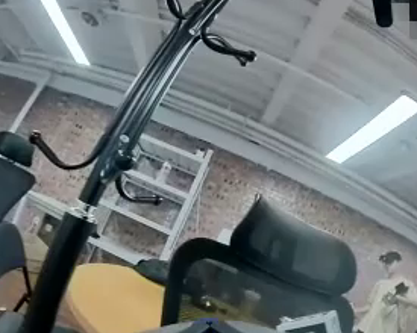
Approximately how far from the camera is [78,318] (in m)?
0.415

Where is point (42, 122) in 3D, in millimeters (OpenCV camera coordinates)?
(-2652, -804, 3219)

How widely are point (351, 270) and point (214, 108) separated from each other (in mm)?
2650

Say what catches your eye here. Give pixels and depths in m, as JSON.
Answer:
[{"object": "chair", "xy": [266, 265], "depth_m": 0.451}]

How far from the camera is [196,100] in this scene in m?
2.934

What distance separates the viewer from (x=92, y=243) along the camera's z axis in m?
2.160

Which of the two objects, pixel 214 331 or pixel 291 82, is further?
pixel 291 82

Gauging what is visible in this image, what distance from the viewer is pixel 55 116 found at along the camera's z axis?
3.267m

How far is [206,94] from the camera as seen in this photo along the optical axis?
3303mm

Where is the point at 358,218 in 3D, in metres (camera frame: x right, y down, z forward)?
(2.268, 0.720, 3.049)

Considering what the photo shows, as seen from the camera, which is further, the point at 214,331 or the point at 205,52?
the point at 205,52

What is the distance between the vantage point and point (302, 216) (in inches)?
118.32

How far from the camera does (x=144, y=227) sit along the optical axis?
2776 millimetres

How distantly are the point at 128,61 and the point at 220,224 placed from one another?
260.0 cm

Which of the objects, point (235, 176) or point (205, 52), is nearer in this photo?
point (205, 52)

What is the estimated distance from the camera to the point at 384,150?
2539mm

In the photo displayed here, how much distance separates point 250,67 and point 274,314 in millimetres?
2564

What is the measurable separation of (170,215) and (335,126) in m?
2.224
